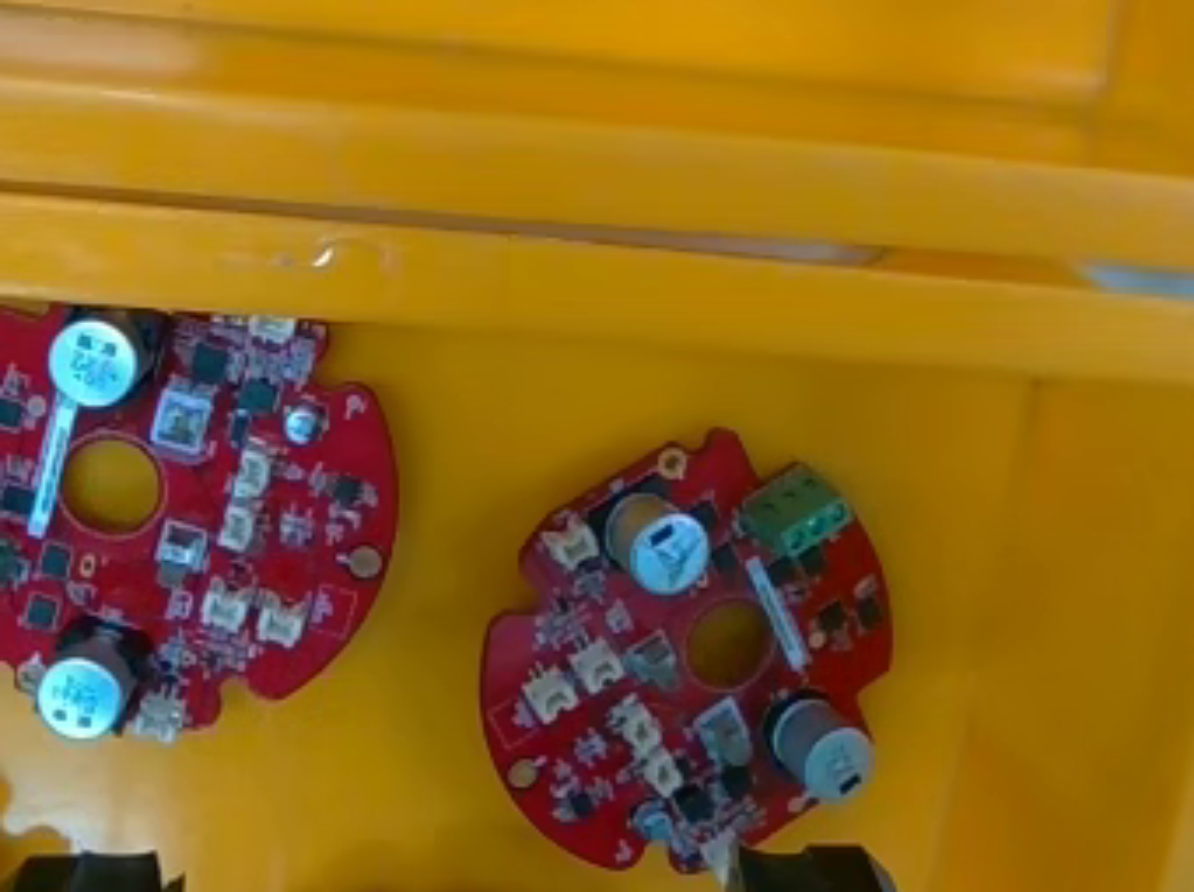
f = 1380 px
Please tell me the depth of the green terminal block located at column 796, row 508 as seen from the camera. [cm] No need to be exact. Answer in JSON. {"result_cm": 28}
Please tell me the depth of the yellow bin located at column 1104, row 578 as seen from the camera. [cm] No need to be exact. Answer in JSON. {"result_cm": 26}
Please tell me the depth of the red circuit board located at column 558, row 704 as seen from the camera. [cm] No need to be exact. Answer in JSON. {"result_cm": 27}
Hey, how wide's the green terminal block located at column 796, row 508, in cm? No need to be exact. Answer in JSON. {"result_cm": 2}
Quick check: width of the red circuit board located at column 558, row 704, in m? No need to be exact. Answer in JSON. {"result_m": 0.09}
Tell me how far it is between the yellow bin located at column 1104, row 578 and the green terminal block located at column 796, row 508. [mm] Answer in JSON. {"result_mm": 59}
